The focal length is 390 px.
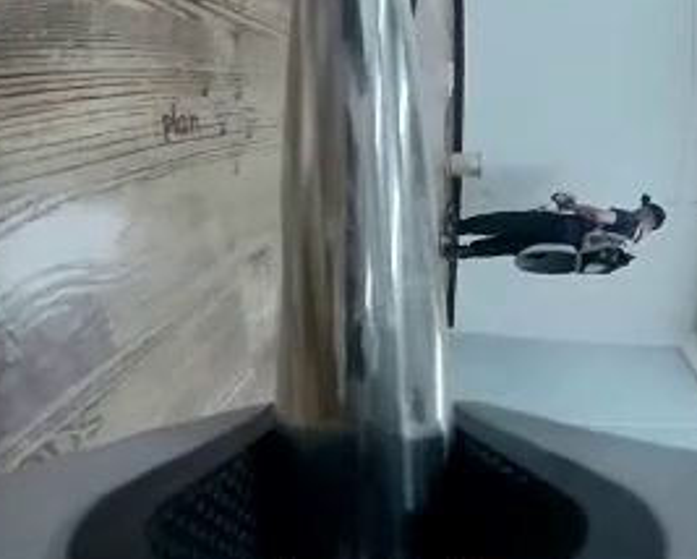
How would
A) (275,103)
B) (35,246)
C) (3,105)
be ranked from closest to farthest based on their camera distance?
1. (3,105)
2. (35,246)
3. (275,103)

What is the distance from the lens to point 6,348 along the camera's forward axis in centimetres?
14.9

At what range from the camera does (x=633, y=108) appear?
2.637 metres

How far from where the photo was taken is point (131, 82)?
0.637 feet

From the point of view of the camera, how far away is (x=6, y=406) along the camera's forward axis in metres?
0.150

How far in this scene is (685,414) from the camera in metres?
2.507

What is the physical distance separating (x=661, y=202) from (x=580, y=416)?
6.470 ft

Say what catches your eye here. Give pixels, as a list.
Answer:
- tube (356, 207)

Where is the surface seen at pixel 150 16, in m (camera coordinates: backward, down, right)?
(-0.193, -0.156, -0.122)

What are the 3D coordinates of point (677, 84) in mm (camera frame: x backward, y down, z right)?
(-2434, -1515, 2733)

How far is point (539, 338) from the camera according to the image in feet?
12.092

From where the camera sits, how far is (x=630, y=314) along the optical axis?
3387 mm

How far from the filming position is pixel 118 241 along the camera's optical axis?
209 millimetres

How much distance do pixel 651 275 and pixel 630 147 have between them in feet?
4.066

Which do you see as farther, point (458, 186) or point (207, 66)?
point (458, 186)

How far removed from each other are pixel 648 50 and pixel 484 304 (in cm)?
270.7

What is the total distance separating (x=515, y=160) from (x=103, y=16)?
3463mm

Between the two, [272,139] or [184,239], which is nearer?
[184,239]
